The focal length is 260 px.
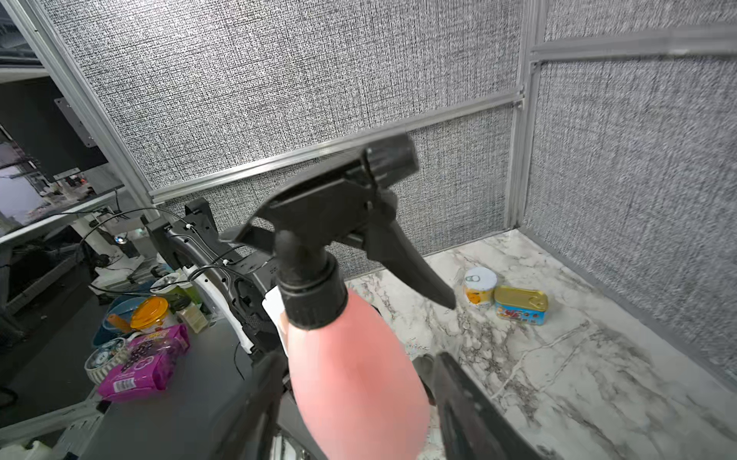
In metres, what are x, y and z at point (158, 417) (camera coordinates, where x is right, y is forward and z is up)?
(-0.446, 0.571, -0.403)

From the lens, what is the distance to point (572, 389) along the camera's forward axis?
458 millimetres

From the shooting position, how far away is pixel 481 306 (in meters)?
0.63

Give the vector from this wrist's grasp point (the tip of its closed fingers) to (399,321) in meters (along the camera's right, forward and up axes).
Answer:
(0.101, 0.563, -0.184)

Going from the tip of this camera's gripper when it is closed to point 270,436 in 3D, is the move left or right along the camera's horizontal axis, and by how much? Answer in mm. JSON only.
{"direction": "left", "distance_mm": 31}

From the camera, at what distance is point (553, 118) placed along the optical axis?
25.39 inches

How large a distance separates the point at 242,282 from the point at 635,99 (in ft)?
2.39

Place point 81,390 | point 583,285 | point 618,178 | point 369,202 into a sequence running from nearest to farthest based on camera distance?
point 369,202 → point 618,178 → point 583,285 → point 81,390

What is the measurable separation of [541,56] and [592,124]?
0.630 ft

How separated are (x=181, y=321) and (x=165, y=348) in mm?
106

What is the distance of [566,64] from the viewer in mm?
578

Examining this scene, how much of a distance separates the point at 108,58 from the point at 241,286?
1.925ft

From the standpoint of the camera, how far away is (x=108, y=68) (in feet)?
1.78

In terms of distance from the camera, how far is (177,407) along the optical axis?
0.58 metres

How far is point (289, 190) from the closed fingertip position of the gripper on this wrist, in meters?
0.07

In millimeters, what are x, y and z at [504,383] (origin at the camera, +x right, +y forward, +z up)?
(277, 490, -284)

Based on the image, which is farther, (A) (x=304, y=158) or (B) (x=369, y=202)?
(A) (x=304, y=158)

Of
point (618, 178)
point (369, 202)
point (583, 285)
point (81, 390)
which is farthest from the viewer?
point (81, 390)

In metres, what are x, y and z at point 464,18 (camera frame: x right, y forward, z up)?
(0.248, 0.602, 0.449)

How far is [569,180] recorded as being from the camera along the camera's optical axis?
0.65 meters

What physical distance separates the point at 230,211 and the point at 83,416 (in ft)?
1.84

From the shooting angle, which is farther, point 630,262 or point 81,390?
point 81,390

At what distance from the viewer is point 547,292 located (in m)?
0.62

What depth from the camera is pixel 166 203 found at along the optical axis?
671 mm

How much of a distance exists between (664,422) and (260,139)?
0.91 metres

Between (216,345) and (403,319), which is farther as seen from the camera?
(216,345)

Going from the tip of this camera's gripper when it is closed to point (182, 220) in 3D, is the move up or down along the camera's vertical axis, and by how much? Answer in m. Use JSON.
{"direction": "up", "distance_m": 0.055}
